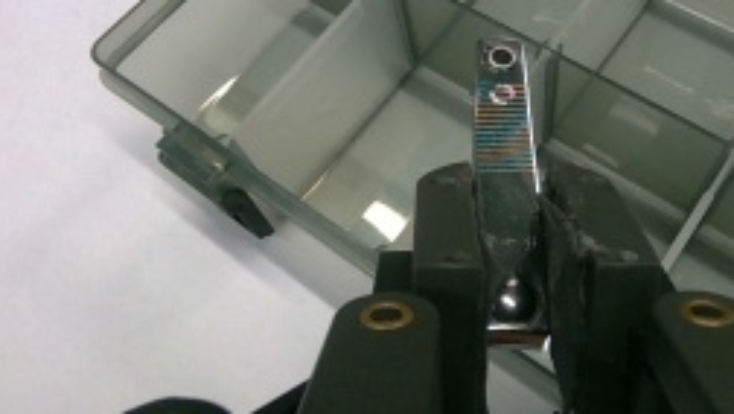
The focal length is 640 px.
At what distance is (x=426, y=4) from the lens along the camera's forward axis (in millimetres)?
164

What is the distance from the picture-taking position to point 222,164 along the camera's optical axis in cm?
15.5

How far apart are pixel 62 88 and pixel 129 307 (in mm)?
85

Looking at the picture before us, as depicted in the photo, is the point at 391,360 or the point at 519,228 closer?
the point at 391,360

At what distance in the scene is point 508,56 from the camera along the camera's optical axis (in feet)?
0.453

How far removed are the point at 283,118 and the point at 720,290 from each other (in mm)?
120

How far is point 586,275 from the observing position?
7.4 centimetres

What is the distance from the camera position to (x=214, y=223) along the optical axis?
7.58 inches

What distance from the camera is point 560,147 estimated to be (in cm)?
17.5

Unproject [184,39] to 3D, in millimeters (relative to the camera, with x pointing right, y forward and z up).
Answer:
(-49, 184, 46)

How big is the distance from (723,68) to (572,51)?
0.193 feet

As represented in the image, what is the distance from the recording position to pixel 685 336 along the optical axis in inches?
2.51

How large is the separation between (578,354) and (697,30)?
0.489 feet

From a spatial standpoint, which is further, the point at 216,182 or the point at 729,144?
the point at 216,182

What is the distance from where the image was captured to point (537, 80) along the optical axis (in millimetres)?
149

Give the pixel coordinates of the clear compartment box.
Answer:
[281, 59]

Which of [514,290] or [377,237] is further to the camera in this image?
[377,237]

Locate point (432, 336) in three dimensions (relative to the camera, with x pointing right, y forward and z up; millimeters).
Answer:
(7, 70, -14)

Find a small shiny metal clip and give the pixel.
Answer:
(502, 138)
